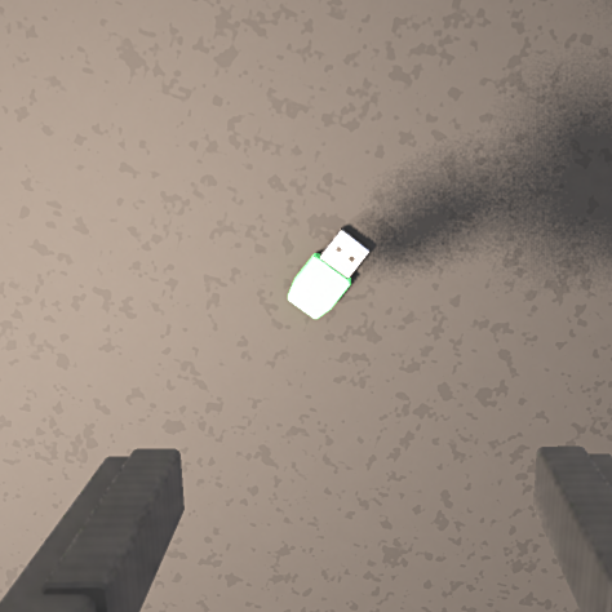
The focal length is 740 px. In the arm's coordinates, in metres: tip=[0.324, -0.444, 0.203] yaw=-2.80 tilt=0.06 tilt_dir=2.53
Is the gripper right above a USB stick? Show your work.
USB stick: at (327, 274)
Going straight down, the gripper lands at: (345, 290)
Gap right in the picture ~ -0.006 m
Gap up in the picture ~ 0.007 m
Picture right, in the arm's axes = (cos(yaw), sin(yaw)) = (cos(-2.80), sin(-2.80)) = (-0.942, -0.335)
Picture up, in the arm's axes = (-sin(yaw), cos(yaw)) = (0.335, -0.942)
Move = gap right * picture right + gap up * picture up = -0.006 * (-0.942, -0.335) + 0.007 * (0.335, -0.942) = (0.008, -0.005) m
New position = tip + move = (0.324, -0.444) + (0.008, -0.005) = (0.332, -0.449) m
Length of the move = sqrt(0.008**2 + (-0.005)**2) = 0.009 m
Lined up (within 0.02 m)? 0.009 < 0.02, so yes
